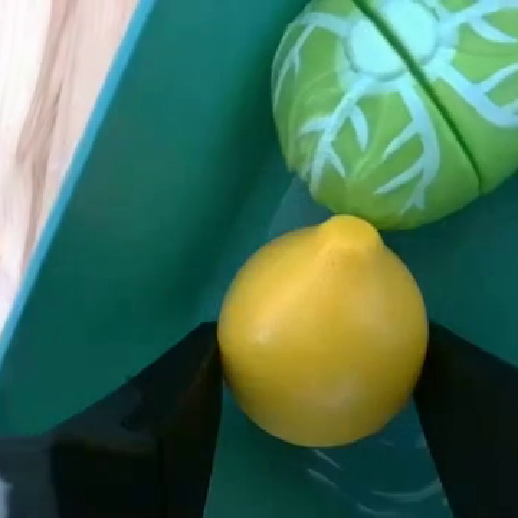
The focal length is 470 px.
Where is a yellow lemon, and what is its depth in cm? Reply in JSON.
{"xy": [321, 321], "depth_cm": 8.3}
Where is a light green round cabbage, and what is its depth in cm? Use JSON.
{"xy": [420, 84], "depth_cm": 8.0}
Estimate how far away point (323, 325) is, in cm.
8.3
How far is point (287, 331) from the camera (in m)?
0.084
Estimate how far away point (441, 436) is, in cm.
8.7
